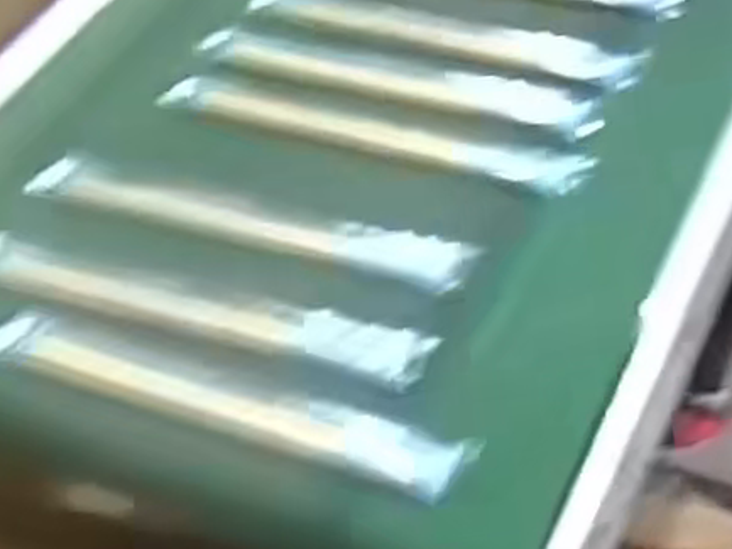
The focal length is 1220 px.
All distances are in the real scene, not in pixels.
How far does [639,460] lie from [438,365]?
9.2cm

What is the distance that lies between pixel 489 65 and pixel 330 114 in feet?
0.28

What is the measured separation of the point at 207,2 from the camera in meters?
0.71

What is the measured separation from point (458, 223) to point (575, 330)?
0.08m

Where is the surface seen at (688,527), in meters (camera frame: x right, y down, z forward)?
(0.135, 0.107, 0.508)

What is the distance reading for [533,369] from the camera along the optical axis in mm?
506

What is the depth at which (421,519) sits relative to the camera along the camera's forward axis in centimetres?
48.4

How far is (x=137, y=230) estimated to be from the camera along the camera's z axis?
61.1 cm

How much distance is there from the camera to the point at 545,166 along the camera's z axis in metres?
0.58

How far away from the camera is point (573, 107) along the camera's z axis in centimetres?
59.6

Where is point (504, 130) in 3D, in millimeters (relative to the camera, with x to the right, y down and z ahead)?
(69, -71, 604)

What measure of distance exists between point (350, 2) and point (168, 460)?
286mm

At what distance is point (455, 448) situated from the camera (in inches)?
19.46

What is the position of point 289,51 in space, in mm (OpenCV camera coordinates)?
(-40, -122, 678)

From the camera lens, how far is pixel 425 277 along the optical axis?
1.794ft

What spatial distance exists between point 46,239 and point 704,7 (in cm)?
34.3

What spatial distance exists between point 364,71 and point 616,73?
138mm

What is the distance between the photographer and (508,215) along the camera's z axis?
0.56m

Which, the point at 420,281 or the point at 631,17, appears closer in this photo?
the point at 420,281
